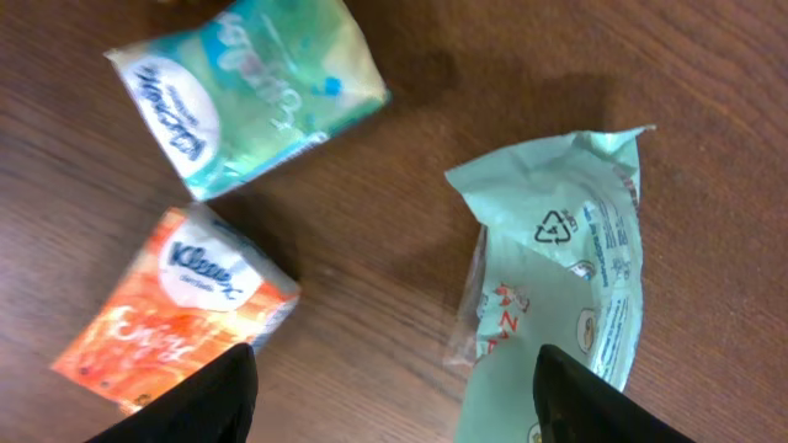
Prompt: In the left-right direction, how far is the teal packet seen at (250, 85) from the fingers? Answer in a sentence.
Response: Measured sideways from the fingers, the position of the teal packet seen at (250, 85) is 42 millimeters left.

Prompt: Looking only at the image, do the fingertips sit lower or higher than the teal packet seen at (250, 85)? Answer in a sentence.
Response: In the image, the fingertips appear lower than the teal packet seen at (250, 85).

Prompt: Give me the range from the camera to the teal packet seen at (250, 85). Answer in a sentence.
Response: The camera's distance to the teal packet seen at (250, 85) comes out to 119 millimeters.

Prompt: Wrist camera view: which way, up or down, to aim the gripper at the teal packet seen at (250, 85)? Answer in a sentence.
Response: In this camera frame, the fingers aim at the teal packet seen at (250, 85) once they move up.

